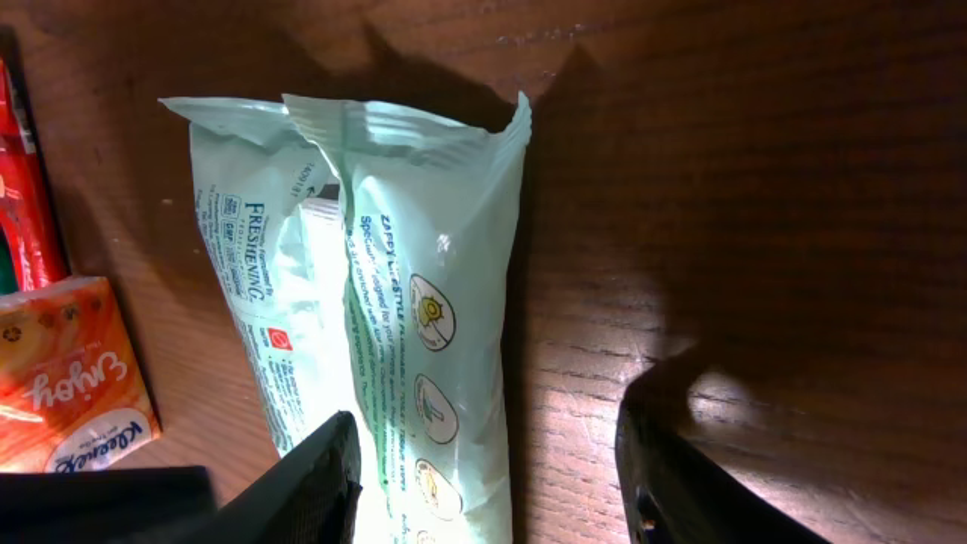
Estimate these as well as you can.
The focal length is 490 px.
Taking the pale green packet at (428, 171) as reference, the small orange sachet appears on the left side in the photo.
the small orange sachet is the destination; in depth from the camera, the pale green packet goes farther
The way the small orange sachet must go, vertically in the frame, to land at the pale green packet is up.
